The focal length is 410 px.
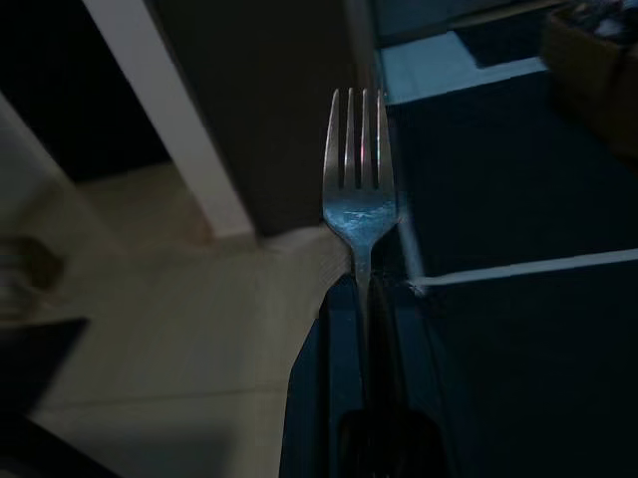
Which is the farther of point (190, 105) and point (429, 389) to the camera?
point (190, 105)

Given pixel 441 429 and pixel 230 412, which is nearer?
pixel 441 429

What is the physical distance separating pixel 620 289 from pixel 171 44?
3.971ft

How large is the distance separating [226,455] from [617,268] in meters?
0.988

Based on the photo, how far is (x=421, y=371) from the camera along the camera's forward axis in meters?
0.071

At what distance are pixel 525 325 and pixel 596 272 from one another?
0.751 feet

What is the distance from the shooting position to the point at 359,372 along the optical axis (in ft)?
0.231

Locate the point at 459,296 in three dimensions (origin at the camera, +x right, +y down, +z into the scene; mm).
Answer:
(349, 152, 1016)

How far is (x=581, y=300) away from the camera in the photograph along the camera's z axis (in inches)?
36.39

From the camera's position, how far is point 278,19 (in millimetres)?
953

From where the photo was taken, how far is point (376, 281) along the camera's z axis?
9.8 centimetres

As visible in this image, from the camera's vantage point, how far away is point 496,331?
922 millimetres

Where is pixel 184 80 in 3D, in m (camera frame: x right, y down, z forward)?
(-0.354, -0.409, 1.067)

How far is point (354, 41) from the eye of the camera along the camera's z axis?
3.231 feet

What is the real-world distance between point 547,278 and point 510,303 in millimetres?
118

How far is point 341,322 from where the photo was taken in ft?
0.269

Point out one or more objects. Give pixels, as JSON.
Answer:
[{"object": "fork", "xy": [360, 180]}]
